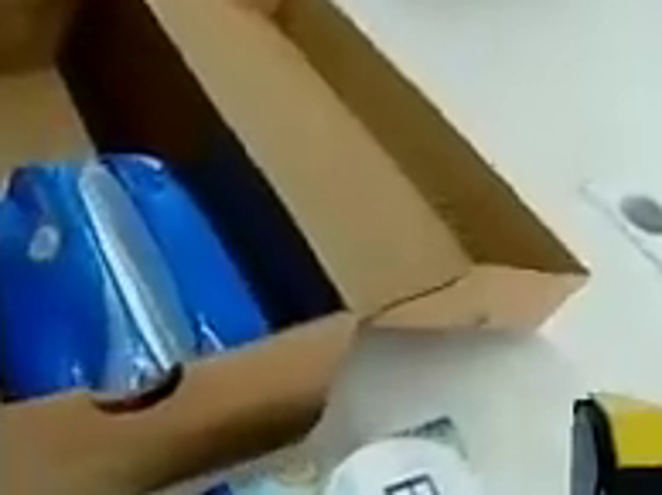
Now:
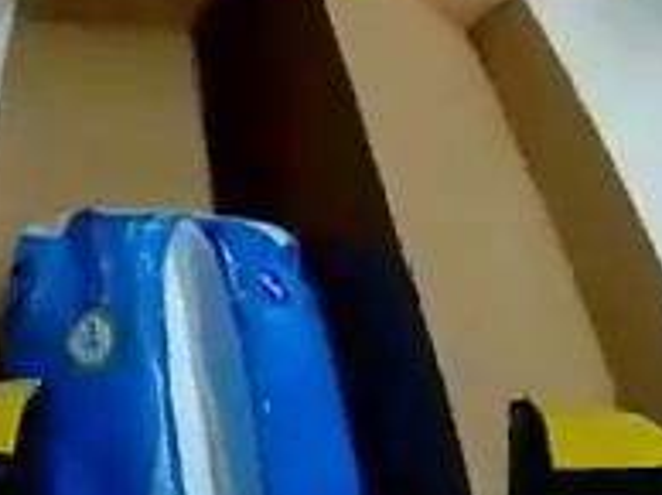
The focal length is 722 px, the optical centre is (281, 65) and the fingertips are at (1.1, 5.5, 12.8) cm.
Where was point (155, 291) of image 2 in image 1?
[77, 201]
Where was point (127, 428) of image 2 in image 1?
[81, 283]
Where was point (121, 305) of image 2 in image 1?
[58, 215]
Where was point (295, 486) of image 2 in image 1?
[204, 297]
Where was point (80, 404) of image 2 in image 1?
[46, 284]
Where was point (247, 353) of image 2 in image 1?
[149, 224]
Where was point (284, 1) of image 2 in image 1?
[123, 21]
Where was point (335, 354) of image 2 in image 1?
[208, 217]
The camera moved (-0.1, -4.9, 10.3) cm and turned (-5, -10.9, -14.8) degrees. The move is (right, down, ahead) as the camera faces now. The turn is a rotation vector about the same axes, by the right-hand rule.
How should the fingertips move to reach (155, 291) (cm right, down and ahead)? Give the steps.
Same point in image 1: (77, 201)
Lens distortion: small
Without the rotation = (77, 201) rotated by (5, 10.9, 14.8) degrees = (201, 97)
Disparity in y = 97 - 291 = -194 px
Pixels from centre = 97 - 65 = 32 px
Depth = (focal length * move down - pixels from centre * move ahead) / disparity = (722 * (-4.9) - 32 * 10.3) / (-194) = (-3537.8 - 329.6) / (-194) = -3867.4 / (-194) = 19.9 cm
Right of the camera: about -3.6 cm
Down from the camera: about 6.5 cm
From the fingertips = (right, down, depth) - fingertips = (-3.6, 6.5, 19.9) - (1.1, 5.5, 12.8) = (-4.7, 1.0, 7.1) cm
If I closed now, would that point be between the fingertips? no
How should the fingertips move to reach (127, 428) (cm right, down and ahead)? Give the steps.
Same point in image 1: (81, 283)
Lens distortion: too large to triangulate
Estimated depth: about 16.3 cm
Right of the camera: about -3.9 cm
Down from the camera: about 9.2 cm
From the fingertips = (right, down, depth) - fingertips = (-3.9, 9.2, 16.3) - (1.1, 5.5, 12.8) = (-5.0, 3.7, 3.5) cm
If I closed now, would that point be between the fingertips? no
